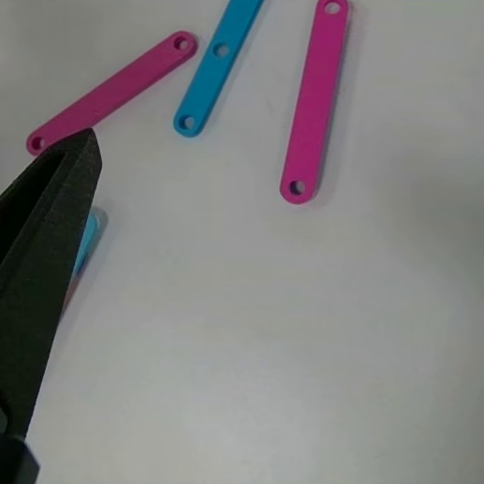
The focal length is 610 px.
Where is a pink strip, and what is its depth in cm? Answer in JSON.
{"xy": [101, 101], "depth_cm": 39.3}
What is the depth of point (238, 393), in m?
0.34
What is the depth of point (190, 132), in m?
0.38
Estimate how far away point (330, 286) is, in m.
0.35
